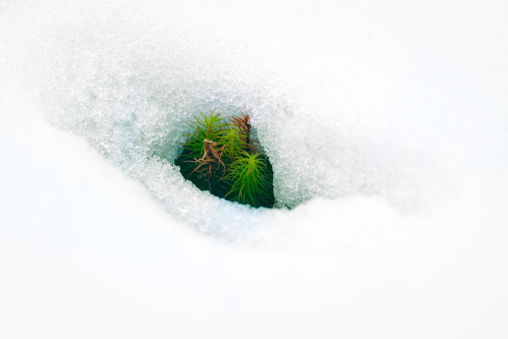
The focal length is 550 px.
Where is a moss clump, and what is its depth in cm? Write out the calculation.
Pixel: (226, 159)
Endpoints: (187, 122), (273, 203)
Size in the image = sqrt((273 - 187)**2 + (203 - 122)**2) = 118 px
Physical size ~ 6.0 cm
Distance = focal length * physical size / size in the image = 550 * 6.0 / 118 = 28.0 cm
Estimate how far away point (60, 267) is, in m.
0.223
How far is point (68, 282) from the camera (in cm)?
22.1
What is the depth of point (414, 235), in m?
0.225
